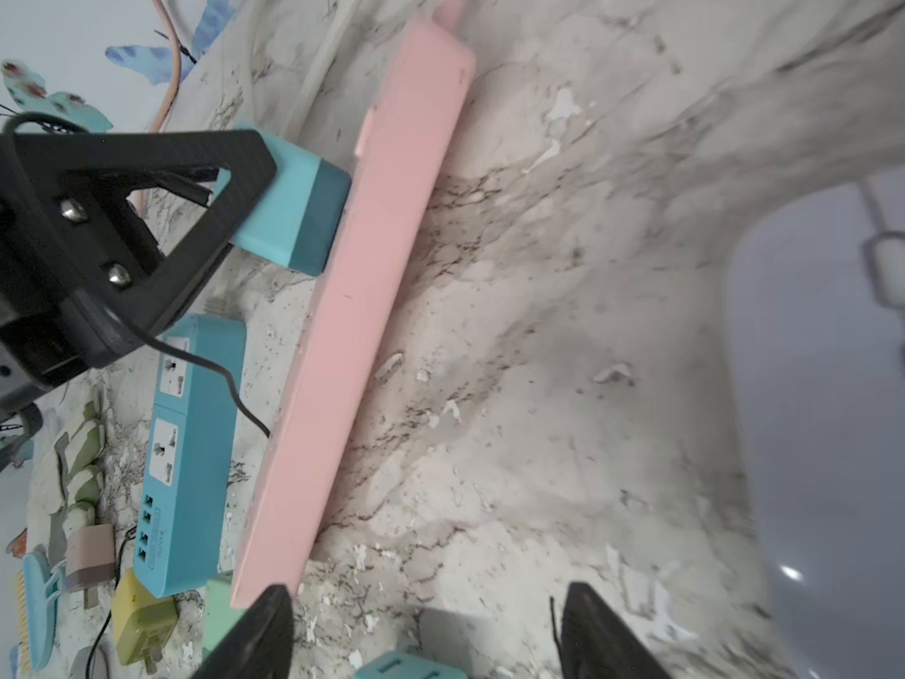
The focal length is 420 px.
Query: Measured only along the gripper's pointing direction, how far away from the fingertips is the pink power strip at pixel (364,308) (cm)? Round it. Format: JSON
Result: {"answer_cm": 9}
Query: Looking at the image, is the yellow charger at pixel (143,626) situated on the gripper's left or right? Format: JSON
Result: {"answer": "left"}
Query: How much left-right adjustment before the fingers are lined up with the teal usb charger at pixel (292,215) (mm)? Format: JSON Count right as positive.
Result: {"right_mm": -44}
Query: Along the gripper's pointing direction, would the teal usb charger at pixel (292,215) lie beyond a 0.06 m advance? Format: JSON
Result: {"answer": true}
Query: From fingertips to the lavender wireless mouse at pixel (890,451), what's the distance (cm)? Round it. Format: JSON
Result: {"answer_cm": 10}
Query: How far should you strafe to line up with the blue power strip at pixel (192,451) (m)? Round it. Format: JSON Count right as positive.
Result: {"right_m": -0.13}
